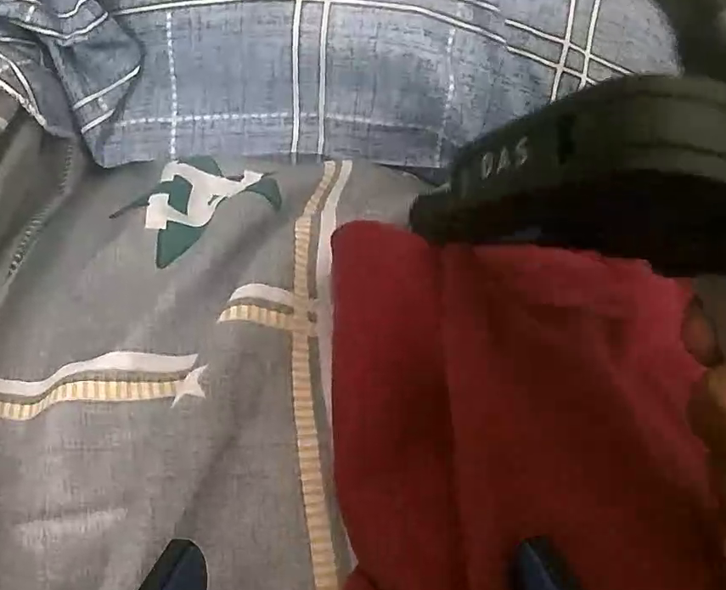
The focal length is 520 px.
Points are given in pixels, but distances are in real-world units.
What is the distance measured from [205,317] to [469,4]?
213mm

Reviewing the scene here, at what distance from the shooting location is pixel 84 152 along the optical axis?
0.262 m

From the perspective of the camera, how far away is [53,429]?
14.3cm

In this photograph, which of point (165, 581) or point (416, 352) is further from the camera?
point (416, 352)

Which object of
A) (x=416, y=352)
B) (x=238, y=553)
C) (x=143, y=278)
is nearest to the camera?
(x=238, y=553)

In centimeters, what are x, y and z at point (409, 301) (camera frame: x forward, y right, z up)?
(17.1, 1.5, -0.2)

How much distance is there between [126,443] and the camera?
0.144 m

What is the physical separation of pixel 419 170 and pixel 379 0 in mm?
102

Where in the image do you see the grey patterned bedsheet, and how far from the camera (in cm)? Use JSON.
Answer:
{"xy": [10, 381], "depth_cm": 15.4}

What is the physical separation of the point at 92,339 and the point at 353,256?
0.331 feet

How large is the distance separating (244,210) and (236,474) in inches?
4.79

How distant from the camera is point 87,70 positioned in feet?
0.810

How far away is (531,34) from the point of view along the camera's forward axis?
257 millimetres

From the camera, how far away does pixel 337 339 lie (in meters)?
0.167

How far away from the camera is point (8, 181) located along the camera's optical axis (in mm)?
196

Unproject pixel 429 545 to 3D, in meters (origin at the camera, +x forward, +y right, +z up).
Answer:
(0.117, 0.017, -0.061)

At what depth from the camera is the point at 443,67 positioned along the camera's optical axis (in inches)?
10.37

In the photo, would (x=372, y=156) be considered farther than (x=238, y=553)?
Yes

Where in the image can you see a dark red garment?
(521, 424)
